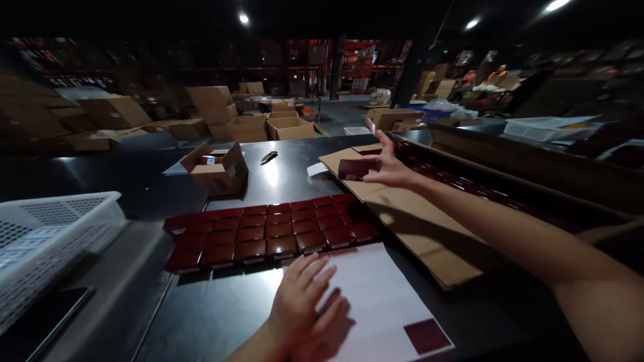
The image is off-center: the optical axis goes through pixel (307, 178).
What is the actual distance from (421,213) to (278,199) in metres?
0.417

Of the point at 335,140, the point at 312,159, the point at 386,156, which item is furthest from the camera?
the point at 335,140

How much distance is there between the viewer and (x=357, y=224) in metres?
0.389

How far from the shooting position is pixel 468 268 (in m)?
0.283

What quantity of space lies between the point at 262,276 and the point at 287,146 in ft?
2.809

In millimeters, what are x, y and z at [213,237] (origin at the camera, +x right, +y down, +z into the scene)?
(-215, 181, 364)

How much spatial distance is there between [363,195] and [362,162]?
0.618 feet

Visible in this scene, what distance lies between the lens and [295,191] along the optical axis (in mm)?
608

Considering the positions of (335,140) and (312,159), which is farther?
(335,140)

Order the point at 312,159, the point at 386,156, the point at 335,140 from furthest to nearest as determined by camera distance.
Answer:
the point at 335,140, the point at 312,159, the point at 386,156

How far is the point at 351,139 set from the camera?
111.7cm

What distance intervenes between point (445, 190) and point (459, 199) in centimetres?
2.3

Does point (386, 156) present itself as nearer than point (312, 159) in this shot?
Yes

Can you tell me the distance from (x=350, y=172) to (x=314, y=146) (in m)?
0.708

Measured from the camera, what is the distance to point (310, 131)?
2.160 meters

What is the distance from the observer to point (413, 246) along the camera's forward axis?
1.087 feet

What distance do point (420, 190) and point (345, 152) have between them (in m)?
0.465

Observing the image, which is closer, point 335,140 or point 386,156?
point 386,156

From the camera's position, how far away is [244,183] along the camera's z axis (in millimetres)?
655

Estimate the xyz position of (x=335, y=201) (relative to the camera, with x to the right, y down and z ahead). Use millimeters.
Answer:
(84, 90, 464)

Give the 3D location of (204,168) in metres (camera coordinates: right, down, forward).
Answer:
(-0.335, -0.040, 0.521)

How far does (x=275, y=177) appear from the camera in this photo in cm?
70.2

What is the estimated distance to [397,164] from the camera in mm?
293
